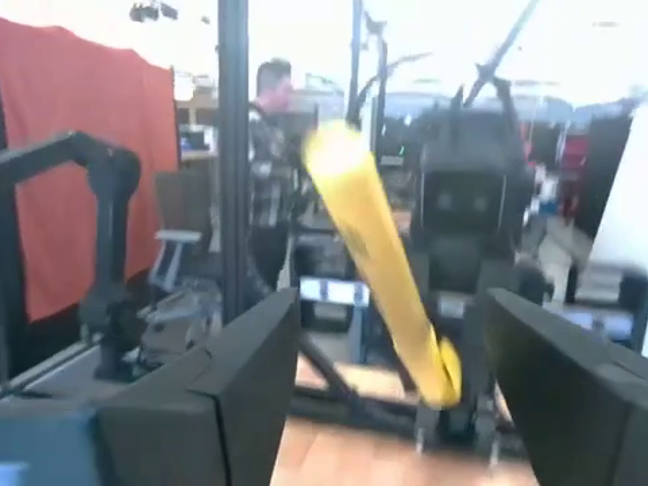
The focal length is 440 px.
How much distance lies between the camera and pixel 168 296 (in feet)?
9.766

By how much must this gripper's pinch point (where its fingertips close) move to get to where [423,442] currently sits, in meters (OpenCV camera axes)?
(0.128, 0.274, 0.521)

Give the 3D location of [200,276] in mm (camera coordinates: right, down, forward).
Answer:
(-694, 187, 2524)

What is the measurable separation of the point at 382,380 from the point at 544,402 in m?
0.757

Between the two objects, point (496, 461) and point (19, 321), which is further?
point (19, 321)

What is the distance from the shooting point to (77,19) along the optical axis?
2.115 metres

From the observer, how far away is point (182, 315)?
110.55 inches

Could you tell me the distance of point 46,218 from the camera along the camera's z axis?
2056 millimetres

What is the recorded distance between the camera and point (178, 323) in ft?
9.032

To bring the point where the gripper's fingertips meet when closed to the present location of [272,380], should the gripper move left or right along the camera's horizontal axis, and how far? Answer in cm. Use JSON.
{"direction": "left", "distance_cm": 2.8}

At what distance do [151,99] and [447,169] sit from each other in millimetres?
2680

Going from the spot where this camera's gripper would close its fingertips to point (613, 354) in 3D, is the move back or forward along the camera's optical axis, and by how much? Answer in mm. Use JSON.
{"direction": "back", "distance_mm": 38}

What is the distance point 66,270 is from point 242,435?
2.491m

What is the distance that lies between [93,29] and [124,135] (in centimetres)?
52.0

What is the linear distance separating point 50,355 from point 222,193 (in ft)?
6.968

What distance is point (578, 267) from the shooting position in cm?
23.9

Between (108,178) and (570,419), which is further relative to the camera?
(108,178)

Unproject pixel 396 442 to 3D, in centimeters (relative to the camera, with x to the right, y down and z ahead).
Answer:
(10.9, 29.8, 64.5)

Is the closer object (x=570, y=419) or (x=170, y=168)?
(x=570, y=419)

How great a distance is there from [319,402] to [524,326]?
677mm

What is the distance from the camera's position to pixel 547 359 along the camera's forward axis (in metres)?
0.078

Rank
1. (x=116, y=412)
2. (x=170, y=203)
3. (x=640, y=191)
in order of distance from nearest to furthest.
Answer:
1. (x=116, y=412)
2. (x=640, y=191)
3. (x=170, y=203)

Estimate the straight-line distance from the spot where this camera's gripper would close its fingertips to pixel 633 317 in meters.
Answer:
0.198

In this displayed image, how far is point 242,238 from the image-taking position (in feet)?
2.147

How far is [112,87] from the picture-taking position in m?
2.305

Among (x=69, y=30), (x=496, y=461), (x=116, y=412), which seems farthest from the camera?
(x=69, y=30)

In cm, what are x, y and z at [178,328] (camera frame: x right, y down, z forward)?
(-87.0, 51.7, 269.6)
